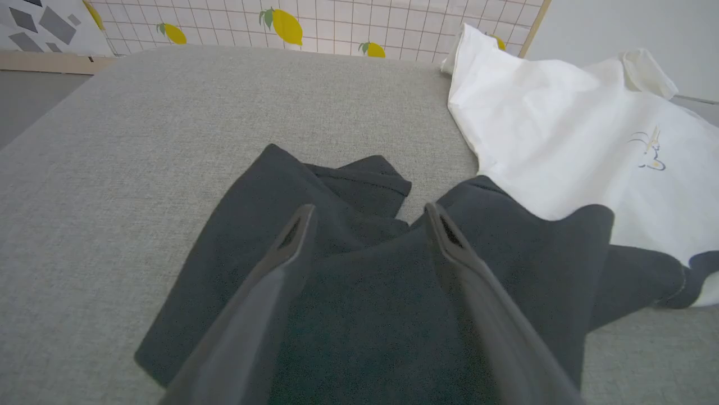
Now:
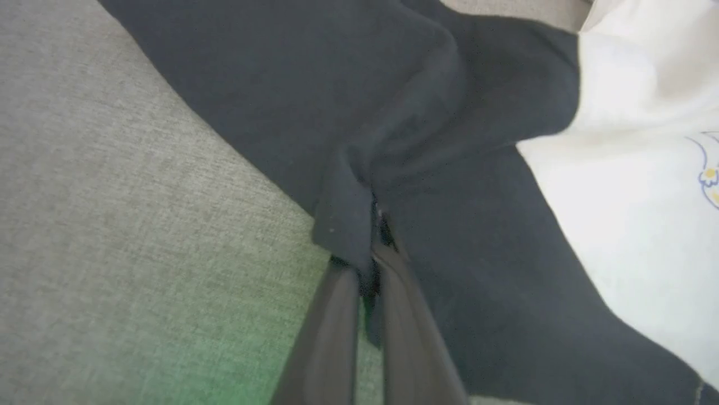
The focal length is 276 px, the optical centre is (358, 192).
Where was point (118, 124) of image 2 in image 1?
[148, 207]
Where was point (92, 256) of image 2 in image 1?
[139, 282]
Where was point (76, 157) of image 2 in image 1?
[123, 230]
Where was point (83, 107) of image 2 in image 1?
[124, 203]
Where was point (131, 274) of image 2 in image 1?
[165, 286]
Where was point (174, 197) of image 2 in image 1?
[189, 239]
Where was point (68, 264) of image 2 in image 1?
[123, 290]
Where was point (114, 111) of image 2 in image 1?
[144, 201]
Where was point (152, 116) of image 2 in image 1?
[169, 199]
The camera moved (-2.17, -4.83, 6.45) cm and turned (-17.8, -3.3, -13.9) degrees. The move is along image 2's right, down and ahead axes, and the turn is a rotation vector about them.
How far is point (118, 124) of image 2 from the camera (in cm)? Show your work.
Match in image 1: (148, 207)
Lens distortion: too large to triangulate
Depth ≈ 10.6 cm
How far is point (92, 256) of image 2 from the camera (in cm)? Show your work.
Match in image 1: (139, 282)
Lens distortion: too large to triangulate
Depth ≈ 8.9 cm
